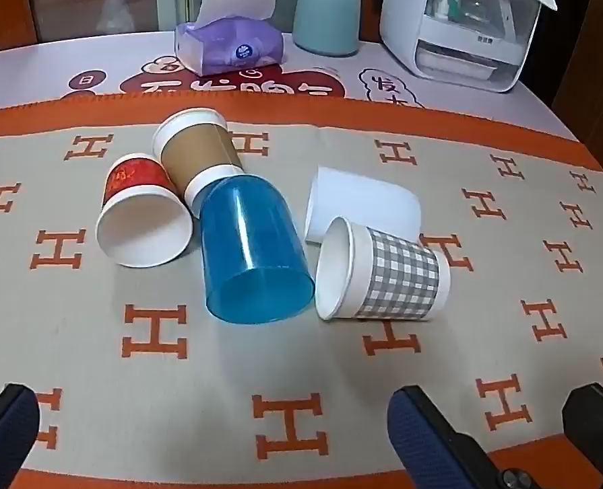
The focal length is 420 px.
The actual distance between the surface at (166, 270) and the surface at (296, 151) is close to 20.7 cm.
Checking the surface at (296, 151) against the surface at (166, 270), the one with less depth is the surface at (166, 270).
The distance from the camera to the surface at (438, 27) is 57.7 cm.
